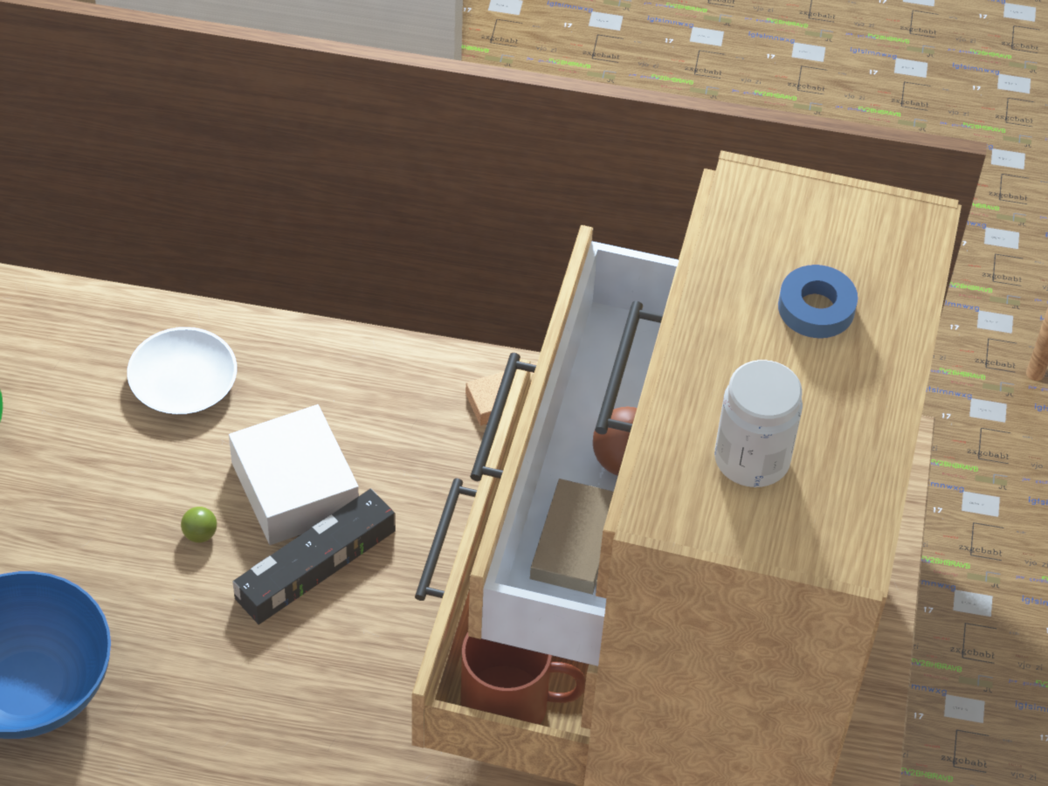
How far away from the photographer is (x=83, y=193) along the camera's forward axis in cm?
317.6

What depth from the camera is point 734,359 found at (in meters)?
2.09

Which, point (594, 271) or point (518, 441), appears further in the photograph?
point (594, 271)

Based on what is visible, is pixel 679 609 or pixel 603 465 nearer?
pixel 679 609

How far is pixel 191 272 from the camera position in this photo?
128.73 inches

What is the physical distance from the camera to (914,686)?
3332 mm

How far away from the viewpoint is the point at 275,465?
265.4cm

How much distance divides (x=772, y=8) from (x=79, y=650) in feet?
6.69

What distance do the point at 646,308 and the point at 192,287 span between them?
1.07 meters

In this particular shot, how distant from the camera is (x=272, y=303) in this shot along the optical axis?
329.1cm

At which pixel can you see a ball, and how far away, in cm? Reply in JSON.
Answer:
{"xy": [198, 524], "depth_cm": 262.6}

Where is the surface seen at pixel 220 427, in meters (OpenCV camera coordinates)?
(-0.348, 0.040, 2.750)

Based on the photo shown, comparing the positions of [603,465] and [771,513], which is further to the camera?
[603,465]

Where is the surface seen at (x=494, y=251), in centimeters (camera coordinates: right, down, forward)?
(-3.8, -18.3, 312.0)

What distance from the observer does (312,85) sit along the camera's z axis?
2931mm

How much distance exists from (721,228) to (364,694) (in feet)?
2.27

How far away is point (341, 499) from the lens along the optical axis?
8.680ft

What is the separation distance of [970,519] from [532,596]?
1.54 m
